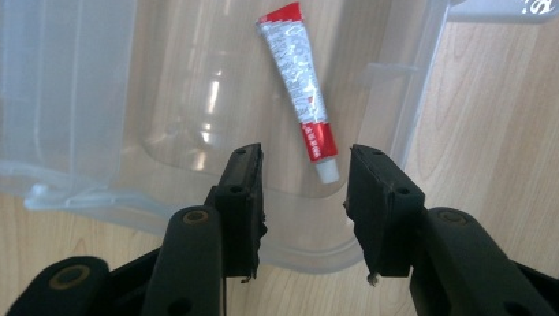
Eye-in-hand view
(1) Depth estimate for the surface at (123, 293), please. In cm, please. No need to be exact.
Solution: 6 centimeters
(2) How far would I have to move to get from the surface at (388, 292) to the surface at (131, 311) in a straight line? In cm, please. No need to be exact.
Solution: 23 centimeters
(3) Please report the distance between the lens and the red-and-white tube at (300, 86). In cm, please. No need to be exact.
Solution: 21 centimeters
